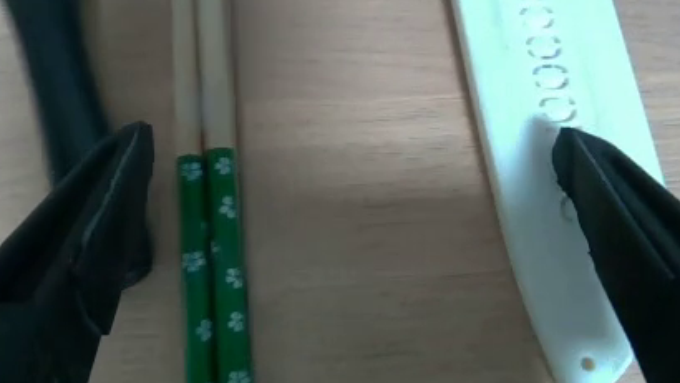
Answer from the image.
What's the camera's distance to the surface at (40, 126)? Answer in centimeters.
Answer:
13.4cm.
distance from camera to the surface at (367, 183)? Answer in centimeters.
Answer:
14.7cm.
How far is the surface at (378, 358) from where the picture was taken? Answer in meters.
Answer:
0.135m.
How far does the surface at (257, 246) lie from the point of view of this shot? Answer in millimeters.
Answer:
139mm.
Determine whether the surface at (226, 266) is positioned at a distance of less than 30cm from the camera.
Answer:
Yep.
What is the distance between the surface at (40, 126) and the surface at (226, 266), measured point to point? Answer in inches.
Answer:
2.4in.
